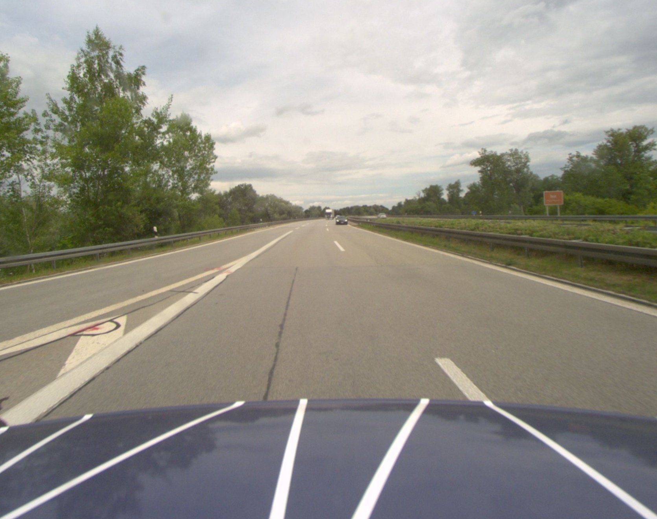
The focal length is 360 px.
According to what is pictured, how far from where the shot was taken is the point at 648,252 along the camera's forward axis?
722 centimetres

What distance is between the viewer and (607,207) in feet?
104

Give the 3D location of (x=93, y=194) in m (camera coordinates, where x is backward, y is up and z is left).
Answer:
(-16.60, 3.19, 11.65)

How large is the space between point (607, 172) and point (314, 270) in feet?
288

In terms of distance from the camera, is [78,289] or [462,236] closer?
[78,289]

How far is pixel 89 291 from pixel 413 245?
43.5ft

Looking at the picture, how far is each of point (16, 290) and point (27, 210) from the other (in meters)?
6.41

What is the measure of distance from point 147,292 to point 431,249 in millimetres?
11277

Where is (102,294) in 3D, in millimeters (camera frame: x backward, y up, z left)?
(-8207, -806, 5360)

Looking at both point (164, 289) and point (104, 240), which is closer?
point (164, 289)

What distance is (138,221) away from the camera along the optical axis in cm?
1859

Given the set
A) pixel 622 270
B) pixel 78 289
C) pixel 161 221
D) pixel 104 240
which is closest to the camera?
pixel 622 270

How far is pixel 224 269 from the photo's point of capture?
445 inches

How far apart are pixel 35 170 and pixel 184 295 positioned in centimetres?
1389

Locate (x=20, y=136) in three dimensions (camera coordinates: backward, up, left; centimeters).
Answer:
(-1496, 561, 1418)

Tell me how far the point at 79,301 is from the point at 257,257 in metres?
7.70

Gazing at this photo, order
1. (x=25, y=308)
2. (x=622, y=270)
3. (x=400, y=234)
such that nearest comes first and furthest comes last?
(x=25, y=308) < (x=622, y=270) < (x=400, y=234)

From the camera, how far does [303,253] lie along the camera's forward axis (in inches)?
591

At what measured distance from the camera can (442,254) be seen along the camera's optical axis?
13952 millimetres

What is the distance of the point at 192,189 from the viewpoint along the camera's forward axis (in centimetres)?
3092

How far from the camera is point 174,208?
881 inches

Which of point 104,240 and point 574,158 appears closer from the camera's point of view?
point 104,240

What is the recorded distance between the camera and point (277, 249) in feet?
56.7
